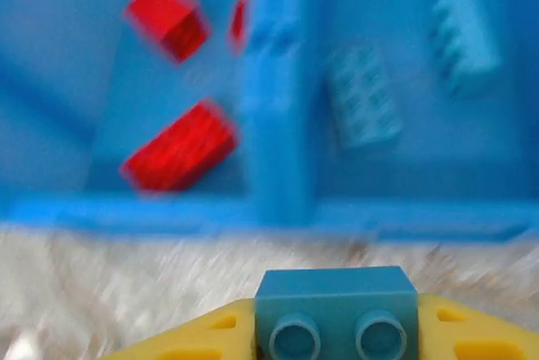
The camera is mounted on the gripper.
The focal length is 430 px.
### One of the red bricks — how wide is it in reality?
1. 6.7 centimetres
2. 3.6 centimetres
2.

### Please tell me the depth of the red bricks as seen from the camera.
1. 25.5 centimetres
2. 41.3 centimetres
1.

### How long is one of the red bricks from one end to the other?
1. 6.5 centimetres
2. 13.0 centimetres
1.

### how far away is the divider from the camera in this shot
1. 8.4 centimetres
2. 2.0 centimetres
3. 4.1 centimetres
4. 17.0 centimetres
4.

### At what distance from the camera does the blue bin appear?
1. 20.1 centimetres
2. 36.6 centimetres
1.

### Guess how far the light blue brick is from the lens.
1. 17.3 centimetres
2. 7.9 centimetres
2.

